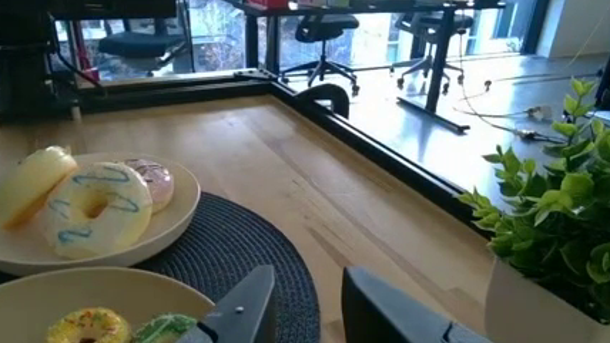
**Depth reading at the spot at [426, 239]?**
40.9 cm, roughly.

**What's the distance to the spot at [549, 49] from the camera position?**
500.9 cm from the camera.

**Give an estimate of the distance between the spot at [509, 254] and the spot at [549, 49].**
About 548.3 cm apart.

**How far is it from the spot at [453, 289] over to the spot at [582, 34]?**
I'd say 557.1 cm.

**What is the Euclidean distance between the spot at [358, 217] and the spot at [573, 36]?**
My estimate is 546.3 cm.

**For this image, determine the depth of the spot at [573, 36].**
Its depth is about 498.5 cm.

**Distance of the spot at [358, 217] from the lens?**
The depth is 43.9 cm.

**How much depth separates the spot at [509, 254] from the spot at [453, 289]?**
I'd say 9.7 cm.

